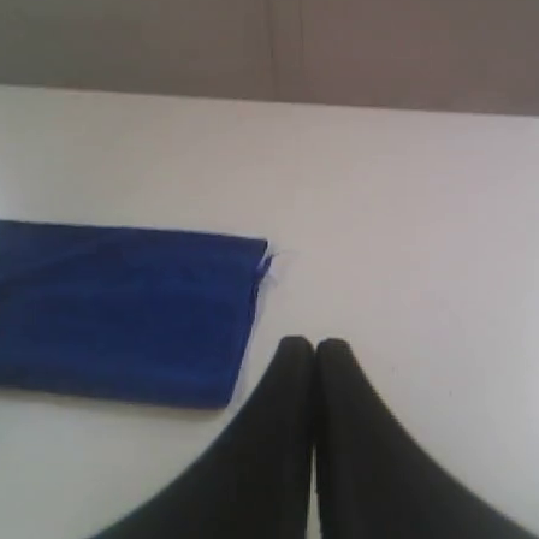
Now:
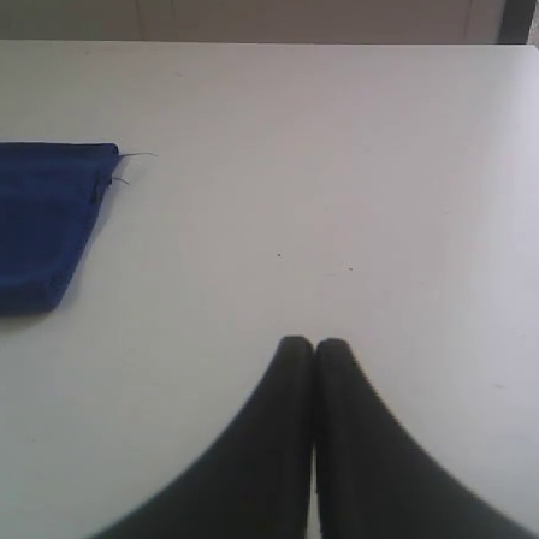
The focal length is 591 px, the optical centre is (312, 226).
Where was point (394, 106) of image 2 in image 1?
[503, 205]
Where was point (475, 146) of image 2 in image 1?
out of view
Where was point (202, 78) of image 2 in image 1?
[334, 159]
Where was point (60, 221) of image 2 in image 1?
[228, 322]
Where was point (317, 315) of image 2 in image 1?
[421, 436]
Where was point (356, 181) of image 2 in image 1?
[462, 294]
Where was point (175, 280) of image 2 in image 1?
hidden
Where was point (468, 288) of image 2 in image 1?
out of view
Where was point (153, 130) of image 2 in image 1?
[294, 220]
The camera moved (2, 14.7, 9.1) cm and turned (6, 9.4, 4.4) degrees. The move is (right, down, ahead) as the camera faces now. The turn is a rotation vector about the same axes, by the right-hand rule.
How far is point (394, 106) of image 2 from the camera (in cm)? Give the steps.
Same point in image 1: (503, 205)
Lens distortion: small
Corrected for the turn = (503, 205) rotated by (-6, -9.4, -4.4) degrees = (401, 256)
Parallax in y = 256 - 106 = 150 px
Pixels from centre = 256 - 226 = 30 px
Depth = (focal length * move down - pixels from centre * move ahead) / parallax = (591 * 14.7 - 30 * 9.1) / 150 = (8687.7 - 273) / 150 = 8414.7 / 150 = 56.1 cm
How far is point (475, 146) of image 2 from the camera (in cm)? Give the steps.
Same point in image 1: out of view, so can't triangulate
Depth ~ 50.5 cm
